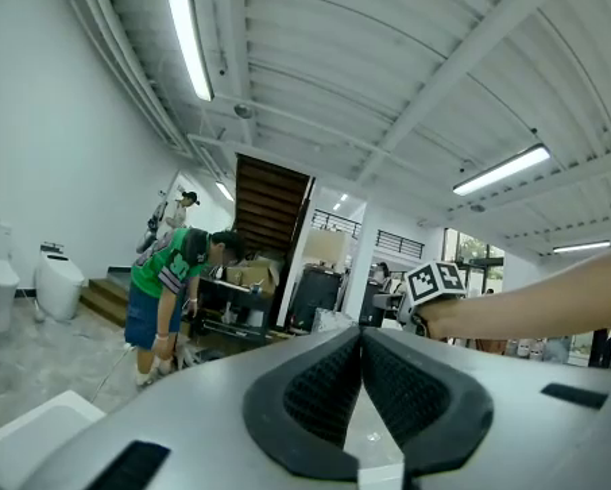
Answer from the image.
[request] Along the viewing direction, how far away is point (244,142)? Measure in metres.
[reply] 2.93
[request] From the camera, how far is point (524,112)? Measure in metres.
[reply] 0.87
[request] Distance of point (251,120) from the lens? Measure in metres.
[reply] 2.40
